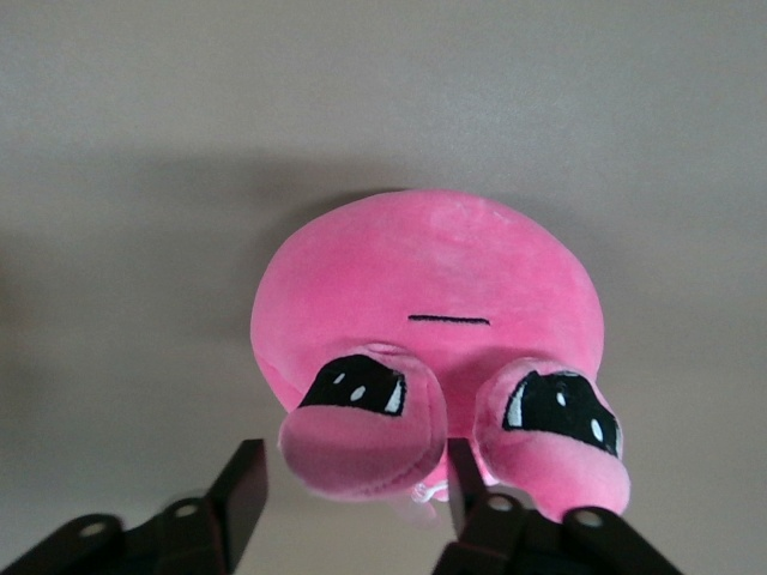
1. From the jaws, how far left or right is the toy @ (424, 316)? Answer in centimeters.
2.8 centimeters to the right
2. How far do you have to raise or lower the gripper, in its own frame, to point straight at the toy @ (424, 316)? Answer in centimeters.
4.3 centimeters up
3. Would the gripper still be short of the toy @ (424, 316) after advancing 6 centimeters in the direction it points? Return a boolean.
False
